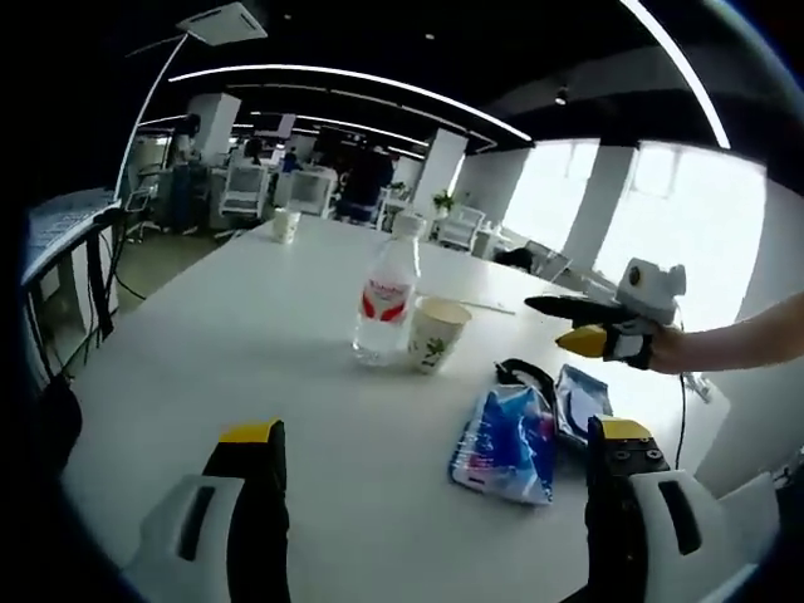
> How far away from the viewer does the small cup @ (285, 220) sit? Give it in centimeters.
Approximately 56.8 centimeters.
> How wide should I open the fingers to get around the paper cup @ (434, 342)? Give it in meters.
0.058 meters
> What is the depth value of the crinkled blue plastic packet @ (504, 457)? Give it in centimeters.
It's about 20.7 centimeters away.
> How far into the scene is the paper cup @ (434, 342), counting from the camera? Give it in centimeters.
Around 30.5 centimeters.
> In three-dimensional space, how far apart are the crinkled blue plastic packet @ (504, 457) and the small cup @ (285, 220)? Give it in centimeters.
Best guess: 65.8 centimeters.
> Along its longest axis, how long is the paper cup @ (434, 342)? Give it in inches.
close to 3.8 inches
